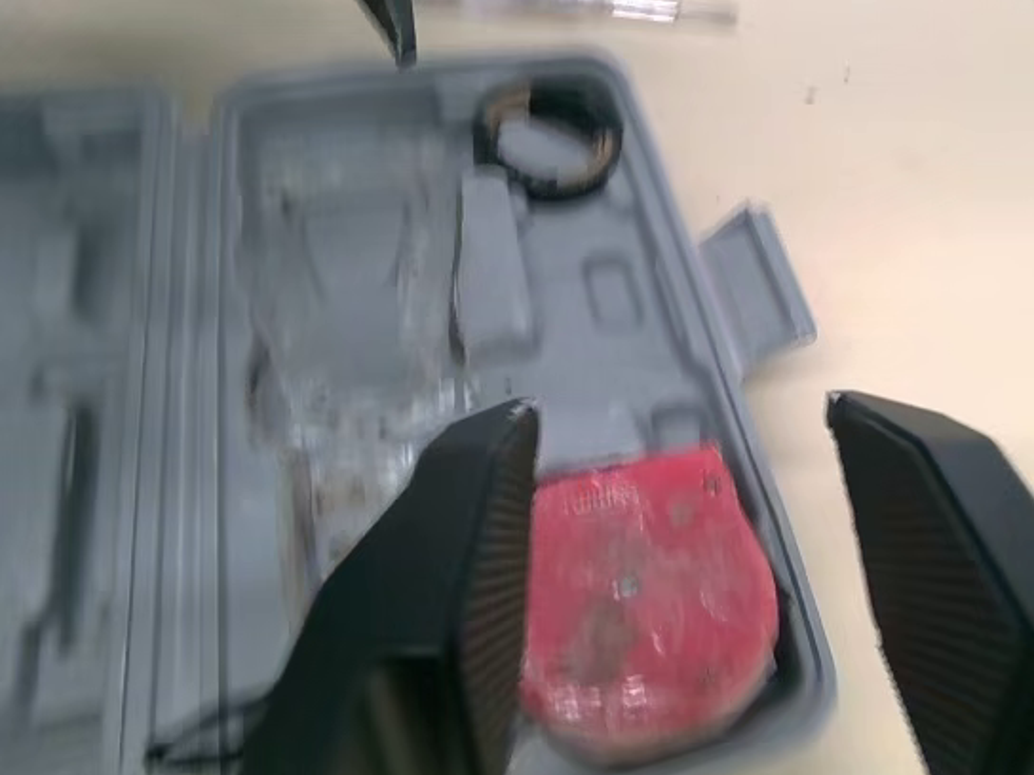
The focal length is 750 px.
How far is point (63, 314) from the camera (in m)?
0.192
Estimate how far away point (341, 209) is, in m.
0.218
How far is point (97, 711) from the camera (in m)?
0.148
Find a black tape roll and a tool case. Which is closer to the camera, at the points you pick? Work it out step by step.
Black tape roll: pixel (576, 105), depth ≈ 23.2 cm
Tool case: pixel (149, 599), depth ≈ 15.6 cm
Depths: 15.6 < 23.2
Closer: tool case
